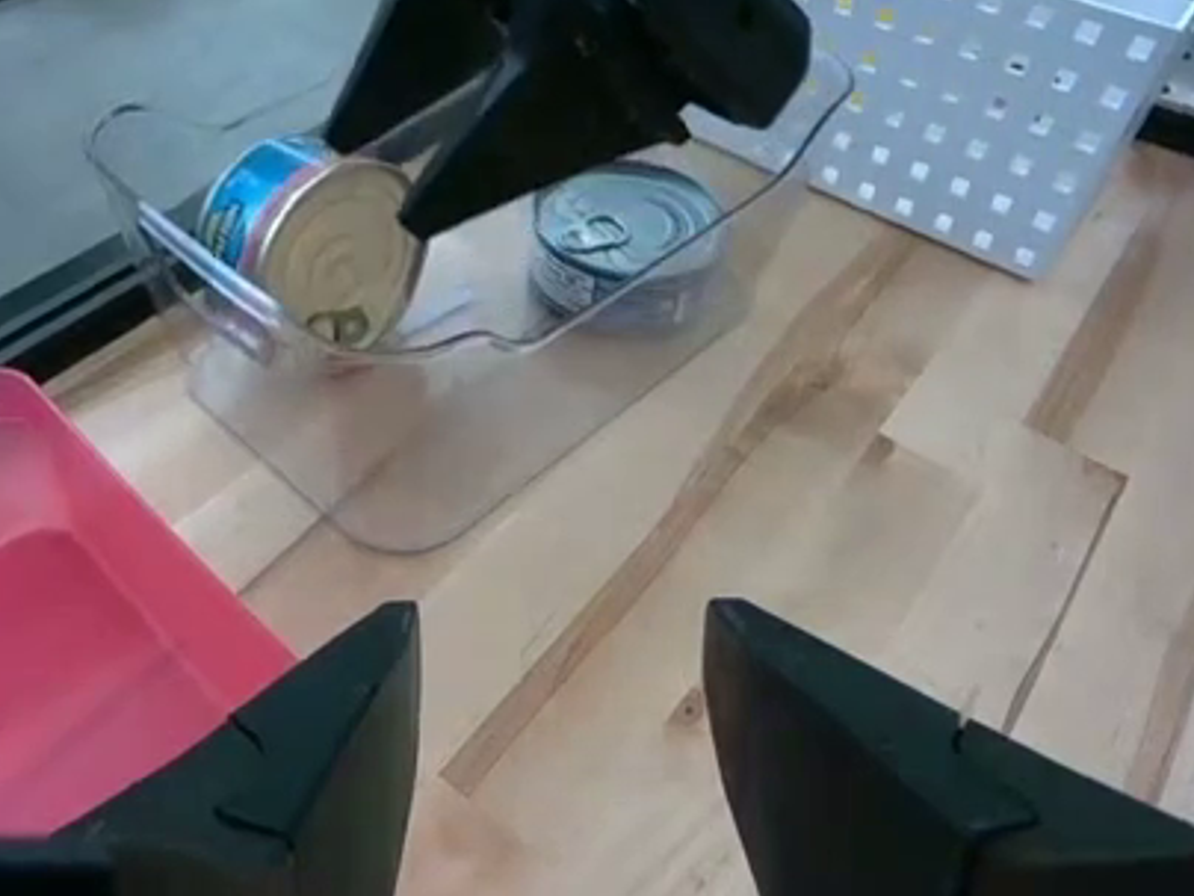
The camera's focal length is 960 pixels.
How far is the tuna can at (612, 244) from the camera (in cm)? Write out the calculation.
True size ≈ 7.8 cm
Opposite edges: (539, 238), (721, 254)
Apparent size = √((721 − 539)² + (254 − 238)²) = 183 px
Distance from the camera = focal length × true size / apparent size = 960 × 7.8 / 183 = 40.9 cm
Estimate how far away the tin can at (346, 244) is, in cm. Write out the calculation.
True size ≈ 6.9 cm
Opposite edges: (240, 159), (409, 294)
Apparent size = √((409 − 240)² + (294 − 159)²) = 216 px
Distance from the camera = focal length × true size / apparent size = 960 × 6.9 / 216 = 30.7 cm
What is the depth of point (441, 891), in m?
0.264
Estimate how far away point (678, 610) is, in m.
0.327
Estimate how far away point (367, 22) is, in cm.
249.4
